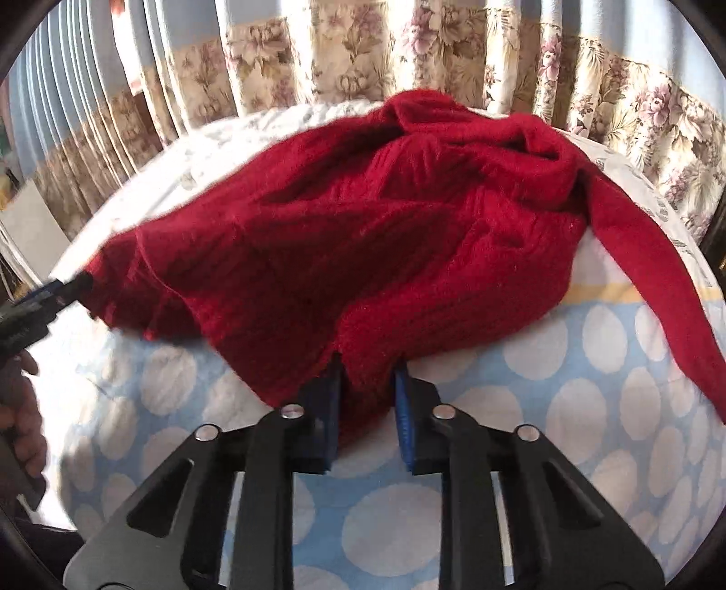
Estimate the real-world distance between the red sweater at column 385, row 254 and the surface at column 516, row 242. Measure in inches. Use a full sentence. In the real scene, the red sweater at column 385, row 254 and the surface at column 516, row 242 are separated by 3.3 in, point to point.
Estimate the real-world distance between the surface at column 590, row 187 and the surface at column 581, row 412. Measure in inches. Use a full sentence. In the real scene, the surface at column 590, row 187 and the surface at column 581, row 412 are separated by 7.1 in, point to point.
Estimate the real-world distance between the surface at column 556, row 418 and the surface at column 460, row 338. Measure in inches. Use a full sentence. In the real scene, the surface at column 556, row 418 and the surface at column 460, row 338 are separated by 2.8 in, point to point.
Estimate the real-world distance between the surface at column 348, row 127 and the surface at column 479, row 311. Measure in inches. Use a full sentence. In the real scene, the surface at column 348, row 127 and the surface at column 479, row 311 are separated by 8.8 in, point to point.
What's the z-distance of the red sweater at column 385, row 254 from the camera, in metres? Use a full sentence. In camera coordinates, the red sweater at column 385, row 254 has a depth of 0.130 m.
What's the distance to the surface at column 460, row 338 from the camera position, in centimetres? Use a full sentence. In this image, the depth of the surface at column 460, row 338 is roughly 13.0 cm.
